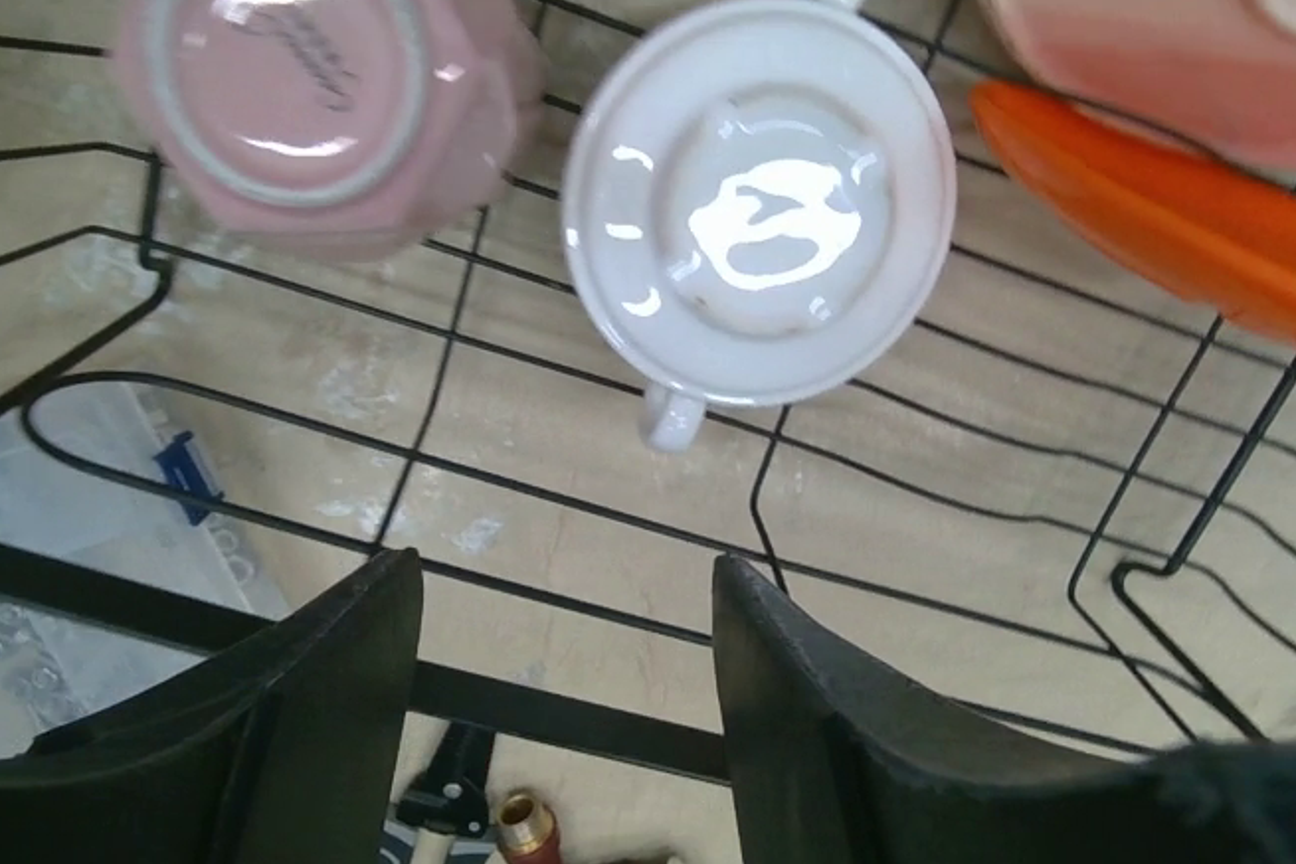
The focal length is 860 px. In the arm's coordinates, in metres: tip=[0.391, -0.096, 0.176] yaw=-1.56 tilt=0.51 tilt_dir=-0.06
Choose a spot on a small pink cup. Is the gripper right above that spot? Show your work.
Small pink cup: pixel (331, 66)
Spot straight below the gripper: (565, 346)
Gap right in the picture ≈ -0.039 m
Gap up in the picture ≈ 0.082 m
Picture right, in the arm's axes = (cos(yaw), sin(yaw)) = (cos(-1.56), sin(-1.56)) = (0.011, -1.000)
Picture up, in the arm's axes = (-sin(yaw), cos(yaw)) = (1.000, 0.011)
Move = gap right * picture right + gap up * picture up = -0.039 * (0.011, -1.000) + 0.082 * (1.000, 0.011) = (0.082, 0.040) m
Target = tip + move = (0.391, -0.096) + (0.082, 0.040) = (0.473, -0.056) m
Length of the move = sqrt(0.082^2 + 0.040^2) = 0.091 m
Lined up (within 0.02 m)? 0.091 >= 0.02, so no
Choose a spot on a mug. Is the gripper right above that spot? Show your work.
Mug: pixel (760, 165)
Spot straight below the gripper: (565, 346)
Gap right in the picture ≈ 0.049 m
Gap up in the picture ≈ 0.065 m
Picture right, in the arm's axes = (cos(yaw), sin(yaw)) = (cos(-1.56), sin(-1.56)) = (0.011, -1.000)
Picture up, in the arm's axes = (-sin(yaw), cos(yaw)) = (1.000, 0.011)
Move = gap right * picture right + gap up * picture up = 0.049 * (0.011, -1.000) + 0.065 * (1.000, 0.011) = (0.066, -0.048) m
Target = tip + move = (0.391, -0.096) + (0.066, -0.048) = (0.457, -0.144) m
Length of the move = sqrt(0.066^2 + (-0.048)^2) = 0.082 m
Lined up (within 0.02 m)? 0.082 >= 0.02, so no
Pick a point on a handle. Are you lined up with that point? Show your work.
Handle: pixel (673, 412)
Spot straight below the gripper: (565, 346)
Gap right in the picture ≈ 0.031 m
Gap up in the picture ≈ -0.004 m
Picture right, in the arm's axes = (cos(yaw), sin(yaw)) = (cos(-1.56), sin(-1.56)) = (0.011, -1.000)
Picture up, in the arm's axes = (-sin(yaw), cos(yaw)) = (1.000, 0.011)
Move = gap right * picture right + gap up * picture up = 0.031 * (0.011, -1.000) + (-0.004) * (1.000, 0.011) = (-0.004, -0.031) m
Target = tip + move = (0.391, -0.096) + (-0.004, -0.031) = (0.387, -0.127) m
Length of the move = sqrt((-0.004)^2 + (-0.031)^2) = 0.031 m
Lined up (within 0.02 m)? 0.031 >= 0.02, so no
